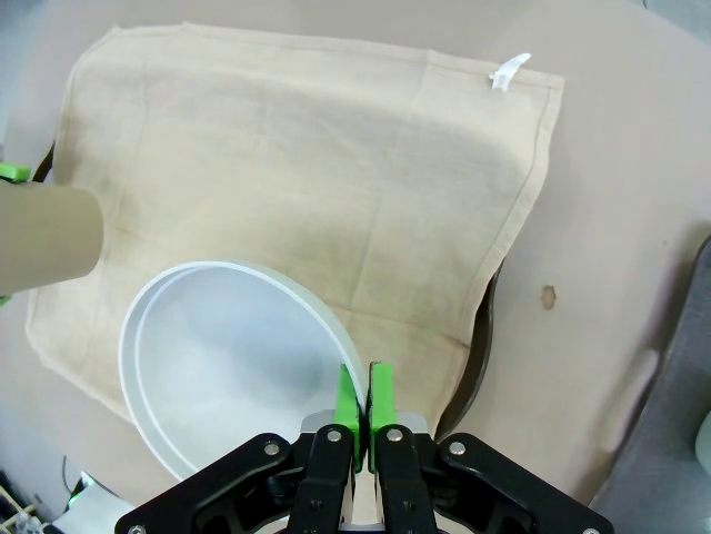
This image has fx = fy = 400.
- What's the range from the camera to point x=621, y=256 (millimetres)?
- I'd say 232 millimetres.
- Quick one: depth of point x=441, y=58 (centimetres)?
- About 24.1 centimetres from the camera.
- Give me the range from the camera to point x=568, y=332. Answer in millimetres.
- About 246 millimetres from the camera.
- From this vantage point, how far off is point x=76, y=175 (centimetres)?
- It's 30.5 centimetres away.
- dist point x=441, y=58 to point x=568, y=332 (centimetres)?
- Around 20.3 centimetres, point to point.
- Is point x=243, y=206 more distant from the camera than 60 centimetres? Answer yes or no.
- no
